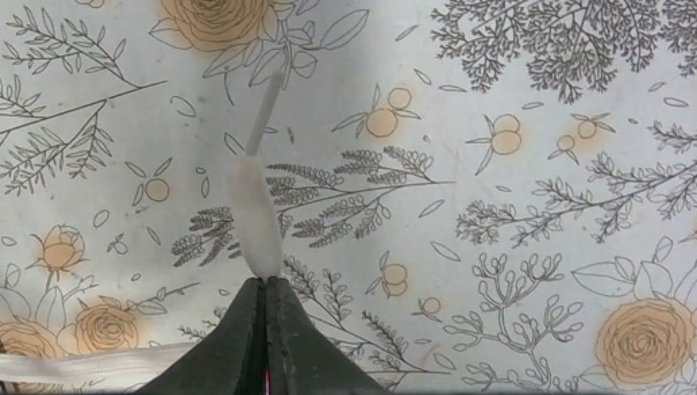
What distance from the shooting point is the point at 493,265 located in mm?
241

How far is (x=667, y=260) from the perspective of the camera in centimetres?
24.8

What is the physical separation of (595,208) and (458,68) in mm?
77

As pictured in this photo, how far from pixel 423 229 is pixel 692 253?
107 mm

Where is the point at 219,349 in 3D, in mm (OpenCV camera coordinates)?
(-21, 25, 94)

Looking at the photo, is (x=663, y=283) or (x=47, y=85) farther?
(x=663, y=283)

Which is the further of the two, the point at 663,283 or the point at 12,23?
the point at 663,283

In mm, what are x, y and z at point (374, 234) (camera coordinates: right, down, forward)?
(9, 15, 233)

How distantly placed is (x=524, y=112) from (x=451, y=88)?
0.029 m

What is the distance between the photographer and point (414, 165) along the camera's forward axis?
0.229m

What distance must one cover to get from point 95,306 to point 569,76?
0.204 metres

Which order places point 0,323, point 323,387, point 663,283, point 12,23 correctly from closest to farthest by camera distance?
1. point 323,387
2. point 12,23
3. point 0,323
4. point 663,283

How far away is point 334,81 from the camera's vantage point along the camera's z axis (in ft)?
0.721

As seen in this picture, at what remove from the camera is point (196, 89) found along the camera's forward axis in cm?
21.4

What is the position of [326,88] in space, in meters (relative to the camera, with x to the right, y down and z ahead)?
(-0.009, -0.040, 0.220)

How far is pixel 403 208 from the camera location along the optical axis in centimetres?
23.2

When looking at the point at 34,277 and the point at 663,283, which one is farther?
the point at 663,283

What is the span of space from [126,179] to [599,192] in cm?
18.3

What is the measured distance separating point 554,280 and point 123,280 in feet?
0.569

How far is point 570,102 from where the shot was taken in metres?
0.231

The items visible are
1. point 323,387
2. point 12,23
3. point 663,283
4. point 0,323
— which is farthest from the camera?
point 663,283

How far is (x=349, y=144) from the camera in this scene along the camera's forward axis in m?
0.225

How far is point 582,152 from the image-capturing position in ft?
0.772
